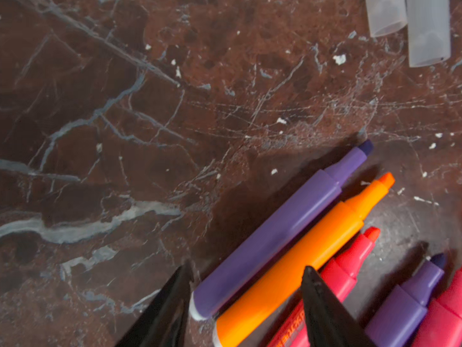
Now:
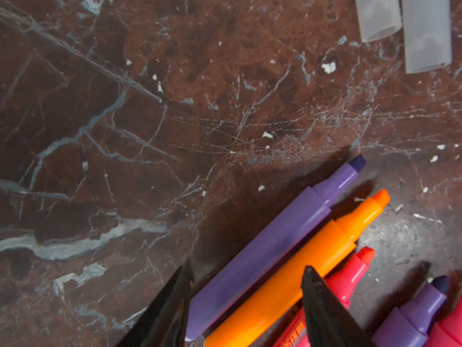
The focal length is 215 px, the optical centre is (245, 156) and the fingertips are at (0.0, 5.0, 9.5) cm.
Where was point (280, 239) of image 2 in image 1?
[292, 220]
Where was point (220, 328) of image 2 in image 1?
[229, 311]
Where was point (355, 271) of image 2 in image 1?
[362, 249]
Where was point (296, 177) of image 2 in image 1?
[308, 161]
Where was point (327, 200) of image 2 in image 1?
[338, 182]
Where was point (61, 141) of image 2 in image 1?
[75, 122]
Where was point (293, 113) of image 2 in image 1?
[306, 100]
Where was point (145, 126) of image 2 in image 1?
[162, 110]
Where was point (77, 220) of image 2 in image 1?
[89, 202]
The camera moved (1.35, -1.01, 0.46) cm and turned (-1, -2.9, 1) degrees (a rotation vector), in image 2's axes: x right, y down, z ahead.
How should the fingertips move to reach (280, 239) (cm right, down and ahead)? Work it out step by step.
Same point in image 1: (292, 220)
Lens distortion: small
Without the rotation = (292, 220) rotated by (1, 2.9, -1) degrees = (304, 216)
Parallax in x = 304 − 280 = 24 px
Pixels from centre = 304 − 245 = 59 px
Depth = (focal length × move right − pixels from centre × move ahead) / parallax = (215 × 1.35 − 59 × 0.46) / 24 = (290.25 − 27.14) / 24 = 263.11 / 24 = 11.0 cm
Right of the camera ≈ 1.8 cm
Down from the camera ≈ 4.0 cm
Offset = (right, down, depth) − fingertips = (1.8, 4.0, 11.0) − (0.0, 5.0, 9.5) = (1.8, -1.0, 1.5) cm
If I closed now, would that point be between the fingertips? no
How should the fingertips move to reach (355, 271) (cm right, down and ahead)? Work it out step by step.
Same point in image 1: (362, 249)
Lens distortion: small
Without the rotation = (362, 249) rotated by (1, 2.9, -1) degrees = (377, 245)
Parallax in y = 245 − 271 = -26 px
Pixels from centre = 245 − 156 = 89 px
Depth = (focal length × move down − pixels from centre × move ahead) / parallax = (215 × (-1.01) − 89 × 0.46) / (-26) = (-217.15 − 40.94) / (-26) = -258.09 / (-26) = 9.9 cm
Right of the camera ≈ 5.1 cm
Down from the camera ≈ 5.0 cm
Offset = (right, down, depth) − fingertips = (5.1, 5.0, 9.9) − (0.0, 5.0, 9.5) = (5.1, 0.0, 0.4) cm
If I closed now, would that point be between the fingertips? no
